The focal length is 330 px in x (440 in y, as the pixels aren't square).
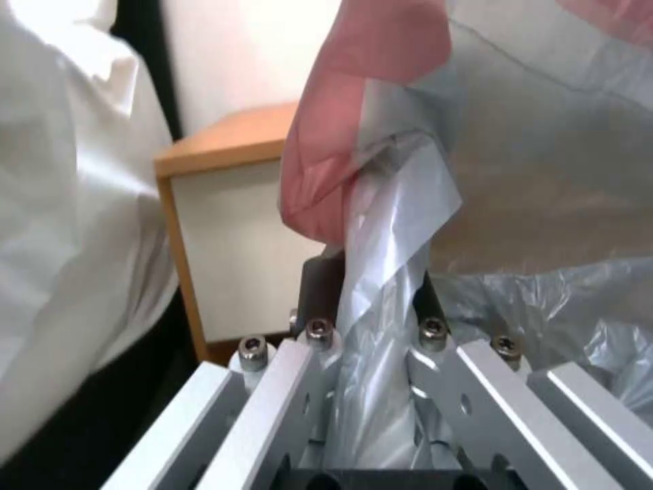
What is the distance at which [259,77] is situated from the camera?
0.591 metres

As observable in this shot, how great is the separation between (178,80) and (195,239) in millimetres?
367

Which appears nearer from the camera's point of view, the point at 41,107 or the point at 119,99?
the point at 41,107

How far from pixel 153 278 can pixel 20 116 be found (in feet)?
0.665

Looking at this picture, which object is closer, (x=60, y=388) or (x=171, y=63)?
(x=60, y=388)

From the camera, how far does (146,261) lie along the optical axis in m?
0.335

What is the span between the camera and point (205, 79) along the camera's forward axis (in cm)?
59.2

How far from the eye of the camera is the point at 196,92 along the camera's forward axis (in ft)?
1.959

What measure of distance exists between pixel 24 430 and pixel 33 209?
0.102 metres

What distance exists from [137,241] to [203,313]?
85 mm

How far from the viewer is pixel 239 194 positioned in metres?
0.306

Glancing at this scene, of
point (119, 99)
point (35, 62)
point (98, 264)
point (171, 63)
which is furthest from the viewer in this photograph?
point (171, 63)

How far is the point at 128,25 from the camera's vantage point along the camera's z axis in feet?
1.711

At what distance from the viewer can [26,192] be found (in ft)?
0.554

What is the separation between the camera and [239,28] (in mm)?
570

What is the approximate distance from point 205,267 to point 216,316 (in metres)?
0.045

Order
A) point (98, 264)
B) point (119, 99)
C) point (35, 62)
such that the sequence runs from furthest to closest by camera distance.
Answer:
point (119, 99) → point (98, 264) → point (35, 62)

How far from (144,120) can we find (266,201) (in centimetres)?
21.1

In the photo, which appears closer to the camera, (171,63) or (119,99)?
(119,99)

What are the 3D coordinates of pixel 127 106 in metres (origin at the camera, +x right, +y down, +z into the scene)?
(-0.224, -0.117, 0.373)

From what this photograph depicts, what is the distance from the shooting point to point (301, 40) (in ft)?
1.889

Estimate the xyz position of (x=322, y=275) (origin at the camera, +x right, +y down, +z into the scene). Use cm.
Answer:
(-0.2, 0.9, 12.9)

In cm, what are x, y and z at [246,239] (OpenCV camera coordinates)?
(-7.7, -0.3, 32.4)
